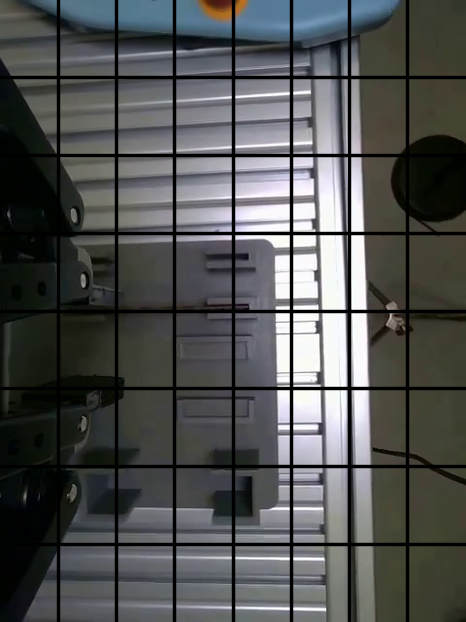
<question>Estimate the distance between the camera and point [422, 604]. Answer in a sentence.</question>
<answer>Seen from the camera, point [422, 604] lies at a depth of 104.8 centimetres.</answer>
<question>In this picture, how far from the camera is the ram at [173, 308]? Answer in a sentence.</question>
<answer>Relative to the camera, the ram at [173, 308] sits at a depth of 29.3 centimetres.</answer>
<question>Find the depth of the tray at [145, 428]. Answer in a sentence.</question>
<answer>The depth at the tray at [145, 428] is 29.8 centimetres.</answer>
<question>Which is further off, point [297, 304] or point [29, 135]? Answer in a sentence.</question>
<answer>Checking point [297, 304] against point [29, 135], the farther from the camera turns out to be point [297, 304].</answer>
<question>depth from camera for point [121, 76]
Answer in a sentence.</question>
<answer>Measured from the camera, point [121, 76] is 30.4 centimetres away.</answer>
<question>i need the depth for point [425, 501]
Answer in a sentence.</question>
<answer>The distance between the lens and point [425, 501] is 104.8 centimetres.</answer>
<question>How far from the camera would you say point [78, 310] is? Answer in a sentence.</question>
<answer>Point [78, 310] has a depth from the camera of 28.7 centimetres.</answer>
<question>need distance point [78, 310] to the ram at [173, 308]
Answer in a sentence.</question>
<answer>In the real scene, point [78, 310] and the ram at [173, 308] are separated by 7.1 centimetres, point to point.</answer>
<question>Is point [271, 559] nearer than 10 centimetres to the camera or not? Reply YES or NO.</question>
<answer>NO</answer>
